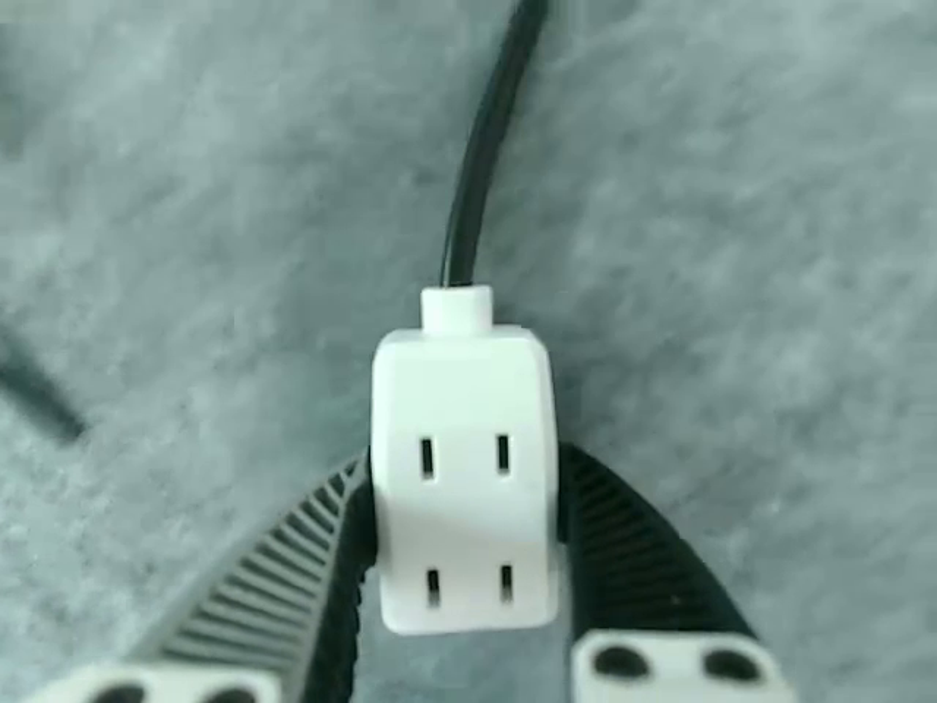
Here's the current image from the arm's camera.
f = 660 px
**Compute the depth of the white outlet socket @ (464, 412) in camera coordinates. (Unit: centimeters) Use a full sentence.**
Looking through the camera, the white outlet socket @ (464, 412) is about 9.5 cm away.

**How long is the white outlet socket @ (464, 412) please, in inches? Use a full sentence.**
Along its longest axis, the white outlet socket @ (464, 412) measures 2.0 in.

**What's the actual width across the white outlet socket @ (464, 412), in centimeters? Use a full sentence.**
The white outlet socket @ (464, 412) is approximately 2.7 cm in width.

